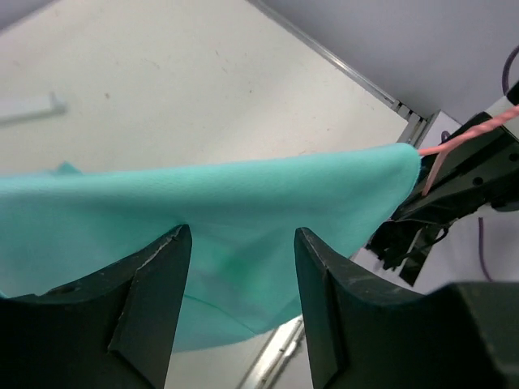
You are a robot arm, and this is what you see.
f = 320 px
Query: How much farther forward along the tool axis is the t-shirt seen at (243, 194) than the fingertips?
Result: 0.010m
